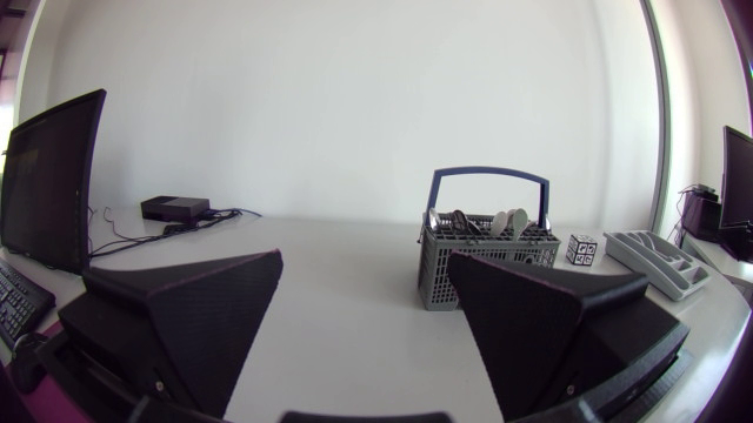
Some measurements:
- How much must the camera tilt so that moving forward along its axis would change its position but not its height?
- Approx. 15°
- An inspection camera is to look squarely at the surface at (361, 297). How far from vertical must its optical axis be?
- Approx. 0°
